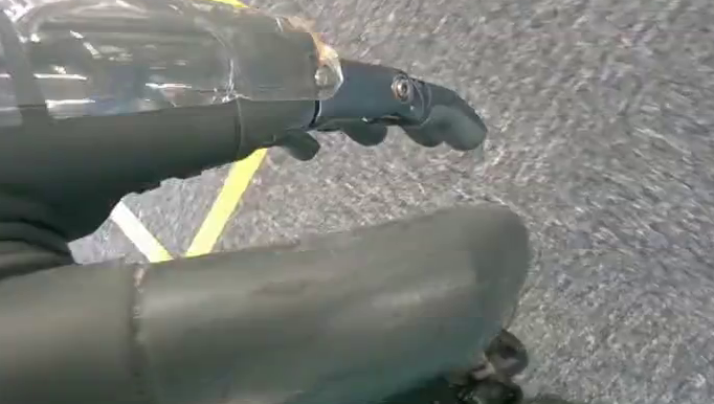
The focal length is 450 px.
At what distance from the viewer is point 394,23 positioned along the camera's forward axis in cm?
58.2

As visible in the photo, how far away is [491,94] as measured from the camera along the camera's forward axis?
0.526 meters

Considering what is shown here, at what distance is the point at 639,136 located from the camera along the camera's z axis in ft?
1.510

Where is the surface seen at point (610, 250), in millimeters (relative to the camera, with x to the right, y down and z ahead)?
(273, 52, 463)

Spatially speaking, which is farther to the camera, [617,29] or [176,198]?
[176,198]

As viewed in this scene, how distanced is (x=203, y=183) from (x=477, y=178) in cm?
40.7

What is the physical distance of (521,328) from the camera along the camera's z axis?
0.494m

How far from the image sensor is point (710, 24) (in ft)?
1.446

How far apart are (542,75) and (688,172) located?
18.3 centimetres

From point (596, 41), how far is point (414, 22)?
21.6 cm

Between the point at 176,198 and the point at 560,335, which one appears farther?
the point at 176,198

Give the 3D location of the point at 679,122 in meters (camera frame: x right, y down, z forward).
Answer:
(0.335, -0.082, 0.445)

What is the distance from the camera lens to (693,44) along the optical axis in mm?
446

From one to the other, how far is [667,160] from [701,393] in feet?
0.783

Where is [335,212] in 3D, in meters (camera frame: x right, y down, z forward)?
(-0.027, 0.015, 0.597)

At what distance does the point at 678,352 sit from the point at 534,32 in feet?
1.244

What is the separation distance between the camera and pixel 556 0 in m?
0.504

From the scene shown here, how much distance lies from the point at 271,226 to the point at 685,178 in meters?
0.498

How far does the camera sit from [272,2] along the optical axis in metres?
0.660

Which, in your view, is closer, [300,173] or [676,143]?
[676,143]

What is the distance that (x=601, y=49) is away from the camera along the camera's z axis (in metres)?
0.481
